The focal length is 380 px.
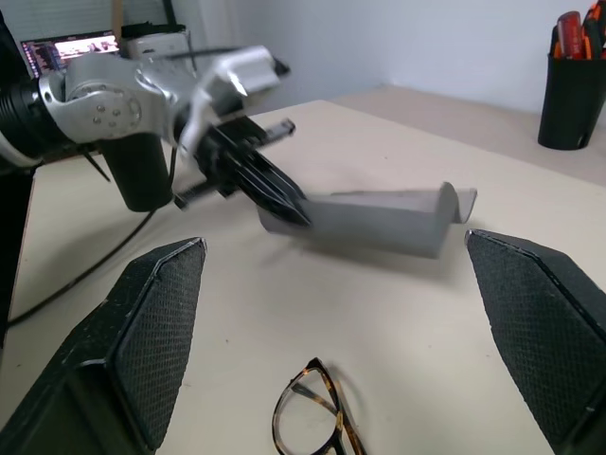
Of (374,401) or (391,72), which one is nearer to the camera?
(374,401)

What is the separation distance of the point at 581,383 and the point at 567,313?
0.01 metres

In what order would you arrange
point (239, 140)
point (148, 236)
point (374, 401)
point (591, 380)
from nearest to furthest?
point (591, 380) < point (374, 401) < point (239, 140) < point (148, 236)

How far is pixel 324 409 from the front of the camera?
226mm

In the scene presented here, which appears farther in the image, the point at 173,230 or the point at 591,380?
the point at 173,230

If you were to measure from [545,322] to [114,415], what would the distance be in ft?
0.26

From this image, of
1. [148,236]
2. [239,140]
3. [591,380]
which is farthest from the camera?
[148,236]

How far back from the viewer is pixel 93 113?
31.1cm

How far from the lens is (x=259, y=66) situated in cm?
27.4

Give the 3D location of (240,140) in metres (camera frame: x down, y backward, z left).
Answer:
(-0.071, -0.305, 0.048)

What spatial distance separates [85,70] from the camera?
30.8 centimetres

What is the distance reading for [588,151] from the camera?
49.6 centimetres

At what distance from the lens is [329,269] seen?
33.4 cm

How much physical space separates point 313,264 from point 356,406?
0.14 meters

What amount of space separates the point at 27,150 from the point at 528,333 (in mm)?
380

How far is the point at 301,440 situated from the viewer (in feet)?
0.69

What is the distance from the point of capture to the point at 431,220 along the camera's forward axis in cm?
26.7

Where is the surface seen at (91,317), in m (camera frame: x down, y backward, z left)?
(0.015, -0.064, 0.036)

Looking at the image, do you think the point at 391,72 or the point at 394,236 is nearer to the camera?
the point at 394,236

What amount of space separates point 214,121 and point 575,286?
0.28 meters

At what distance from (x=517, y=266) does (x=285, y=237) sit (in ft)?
1.03

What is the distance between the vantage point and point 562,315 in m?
0.07

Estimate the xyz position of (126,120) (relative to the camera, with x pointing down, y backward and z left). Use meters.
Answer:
(-0.094, -0.325, 0.152)
